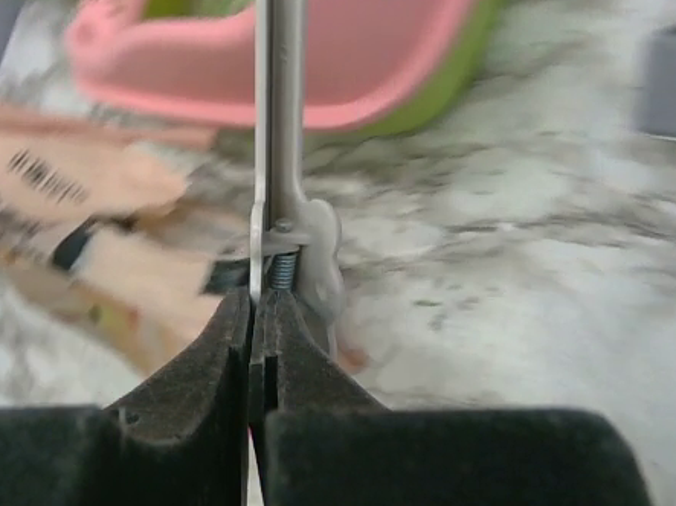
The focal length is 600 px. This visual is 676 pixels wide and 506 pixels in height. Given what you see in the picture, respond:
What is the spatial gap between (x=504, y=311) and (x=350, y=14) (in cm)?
17.4

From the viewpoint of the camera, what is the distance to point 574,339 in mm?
311

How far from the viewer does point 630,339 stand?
11.72 inches

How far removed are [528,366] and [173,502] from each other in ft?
0.976

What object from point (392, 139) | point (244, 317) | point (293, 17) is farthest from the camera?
point (392, 139)

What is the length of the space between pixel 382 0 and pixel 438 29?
35mm

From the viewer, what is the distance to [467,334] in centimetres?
34.0

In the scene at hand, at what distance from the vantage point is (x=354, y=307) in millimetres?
382

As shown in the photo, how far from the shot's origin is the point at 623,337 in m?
0.299

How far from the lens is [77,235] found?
0.289 m

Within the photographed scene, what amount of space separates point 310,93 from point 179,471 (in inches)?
11.29

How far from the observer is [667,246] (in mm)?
298

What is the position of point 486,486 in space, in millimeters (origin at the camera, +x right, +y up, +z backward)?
(8, -12, -33)

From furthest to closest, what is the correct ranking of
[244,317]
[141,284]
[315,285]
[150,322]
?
[150,322] > [141,284] > [315,285] > [244,317]

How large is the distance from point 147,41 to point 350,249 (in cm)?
17.7

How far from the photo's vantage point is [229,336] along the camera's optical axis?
10.8 centimetres

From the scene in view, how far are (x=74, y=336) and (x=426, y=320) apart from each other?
34.5 centimetres

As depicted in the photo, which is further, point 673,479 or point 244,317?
point 673,479

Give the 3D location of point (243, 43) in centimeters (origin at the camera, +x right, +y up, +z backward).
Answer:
(-4.6, 10.2, -28.6)

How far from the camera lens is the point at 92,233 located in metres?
0.283

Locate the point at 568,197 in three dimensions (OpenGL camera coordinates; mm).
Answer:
(121, 30, -327)

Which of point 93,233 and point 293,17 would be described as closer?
point 293,17

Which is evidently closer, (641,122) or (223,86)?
(641,122)
